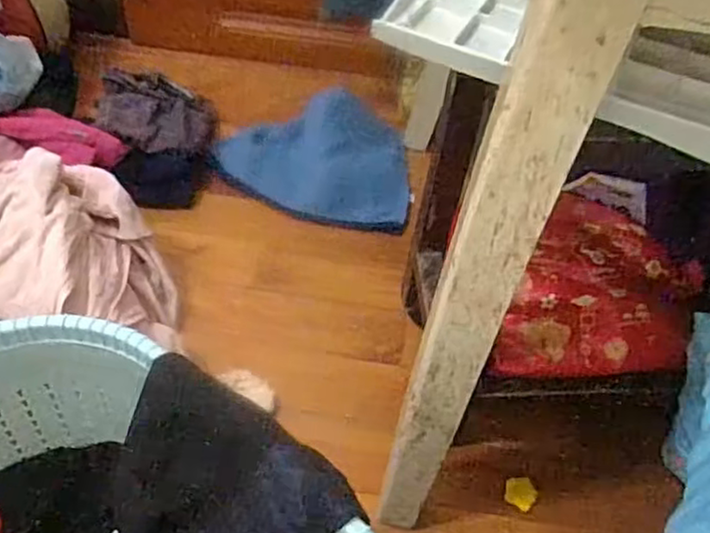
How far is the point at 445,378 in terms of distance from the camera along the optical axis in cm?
58.1

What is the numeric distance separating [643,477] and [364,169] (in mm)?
609

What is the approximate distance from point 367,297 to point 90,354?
20.26 inches

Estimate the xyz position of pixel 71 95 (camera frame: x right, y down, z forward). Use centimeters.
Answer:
(-50.1, -30.2, 120.5)

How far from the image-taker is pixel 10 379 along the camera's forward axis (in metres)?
0.496

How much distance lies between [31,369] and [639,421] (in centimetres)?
60.3

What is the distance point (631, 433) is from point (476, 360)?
0.952 ft

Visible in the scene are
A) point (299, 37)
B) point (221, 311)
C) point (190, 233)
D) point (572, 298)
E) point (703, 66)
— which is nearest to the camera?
point (703, 66)

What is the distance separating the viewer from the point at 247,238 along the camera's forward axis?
1.053m

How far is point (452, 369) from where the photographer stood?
573 millimetres

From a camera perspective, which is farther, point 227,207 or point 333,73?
point 333,73

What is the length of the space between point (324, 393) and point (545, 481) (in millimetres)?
314

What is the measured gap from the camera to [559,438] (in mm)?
783

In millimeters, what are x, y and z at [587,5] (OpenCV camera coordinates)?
(125, -141, 368)

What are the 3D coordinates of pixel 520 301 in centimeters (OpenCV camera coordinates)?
(17.5, 3.7, 72.3)

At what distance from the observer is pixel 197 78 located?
129.8cm

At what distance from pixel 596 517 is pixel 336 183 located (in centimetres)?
61.1

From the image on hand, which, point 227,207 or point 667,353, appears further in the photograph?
point 227,207

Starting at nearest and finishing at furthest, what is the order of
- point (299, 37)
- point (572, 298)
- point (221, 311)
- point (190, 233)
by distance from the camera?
point (572, 298) < point (221, 311) < point (190, 233) < point (299, 37)

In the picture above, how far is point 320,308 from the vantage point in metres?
0.957

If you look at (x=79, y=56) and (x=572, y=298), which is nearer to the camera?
(x=572, y=298)

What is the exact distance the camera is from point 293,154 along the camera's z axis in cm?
111.6

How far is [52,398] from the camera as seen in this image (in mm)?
524
